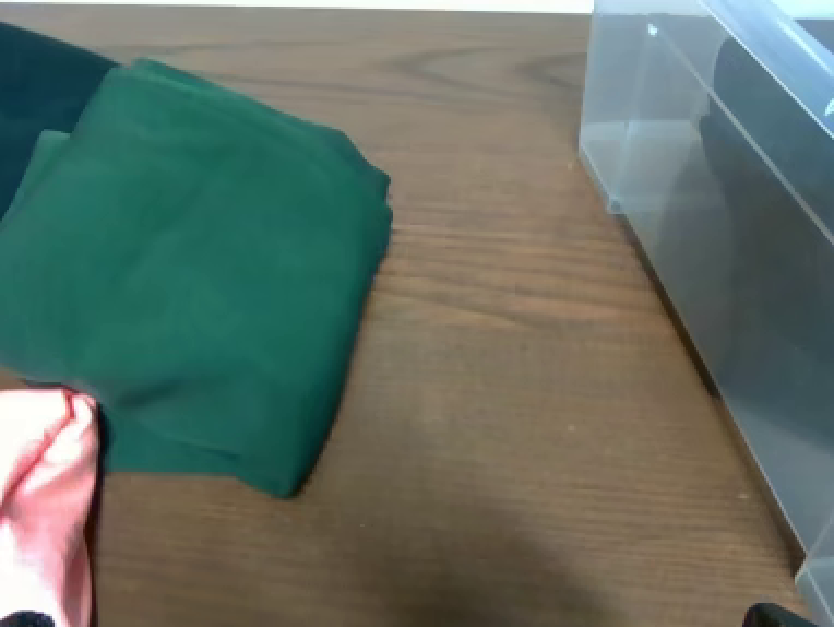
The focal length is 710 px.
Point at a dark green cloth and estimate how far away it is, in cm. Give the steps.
Position in the image: (164, 285)
Opposite edges: (7, 218), (352, 348)
Size in the image = sqrt((352 - 7)^2 + (348 - 218)^2) = 369 px
True size: about 12.5 cm
Distance = focal length * true size / size in the image = 710 * 12.5 / 369 = 24.1 cm
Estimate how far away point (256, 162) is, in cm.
27.8
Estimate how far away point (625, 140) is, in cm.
32.8
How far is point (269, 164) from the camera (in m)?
0.281
